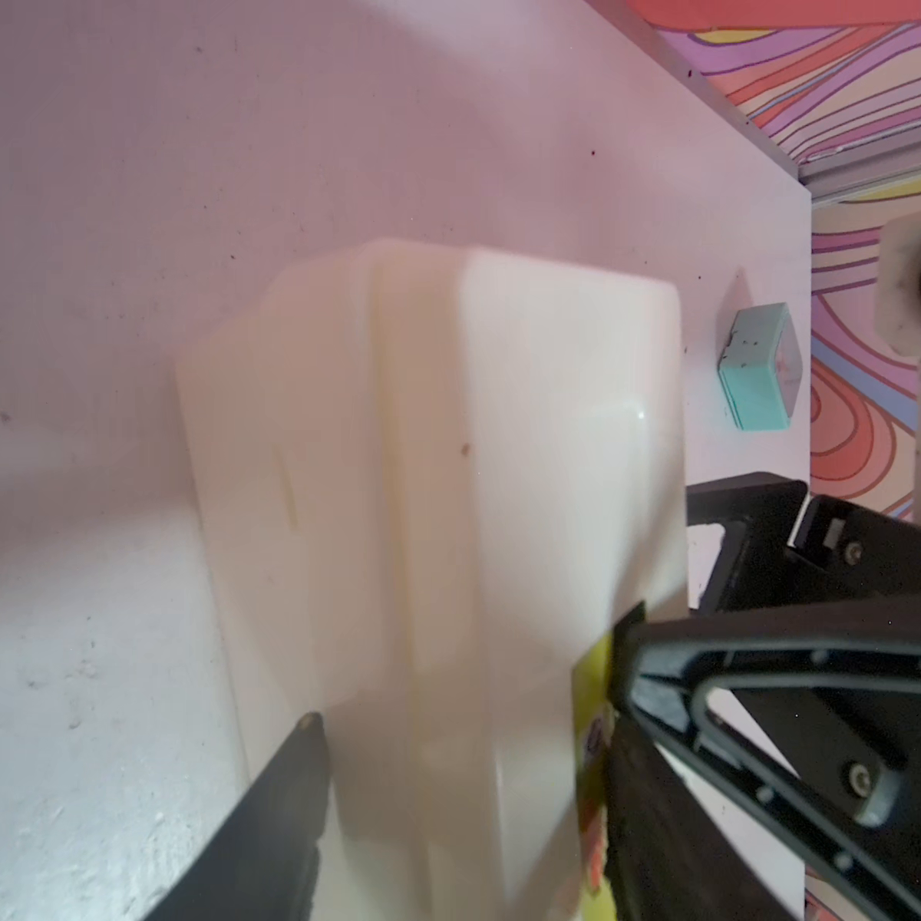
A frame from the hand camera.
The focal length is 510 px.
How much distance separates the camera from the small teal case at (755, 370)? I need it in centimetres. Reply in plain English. Measured from the camera, the small teal case at (755, 370) is 32.4 cm away.
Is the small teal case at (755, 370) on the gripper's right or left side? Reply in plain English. Aligning the TCP with the small teal case at (755, 370) requires a shift to the right.
